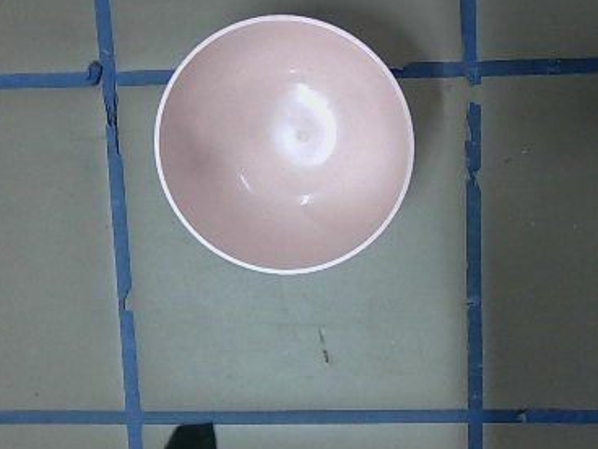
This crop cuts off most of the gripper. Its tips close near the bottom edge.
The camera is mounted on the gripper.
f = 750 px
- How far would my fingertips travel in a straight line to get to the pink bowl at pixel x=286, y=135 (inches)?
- About 13.6 in
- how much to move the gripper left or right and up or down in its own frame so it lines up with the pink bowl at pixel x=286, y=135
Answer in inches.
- 3.0 in to the left, 1.8 in up
